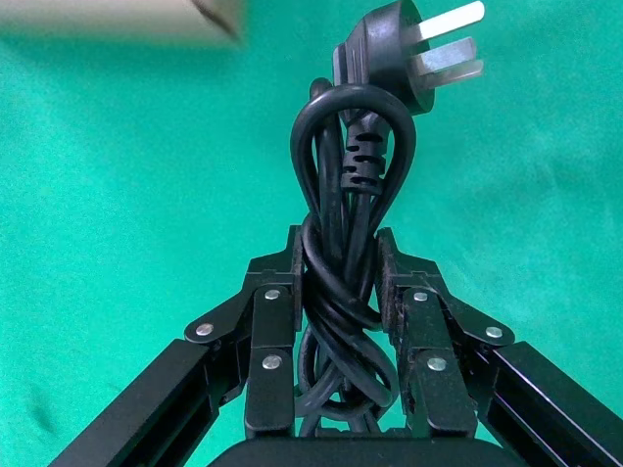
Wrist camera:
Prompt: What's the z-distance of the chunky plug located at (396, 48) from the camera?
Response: 12.8 centimetres

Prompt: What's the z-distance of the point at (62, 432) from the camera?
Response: 31.8 centimetres

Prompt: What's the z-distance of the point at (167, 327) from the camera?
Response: 28.6 centimetres

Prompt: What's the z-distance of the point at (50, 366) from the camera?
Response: 31.3 centimetres

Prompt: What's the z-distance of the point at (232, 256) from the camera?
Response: 26.7 centimetres

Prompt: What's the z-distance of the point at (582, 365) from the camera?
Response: 22.6 centimetres

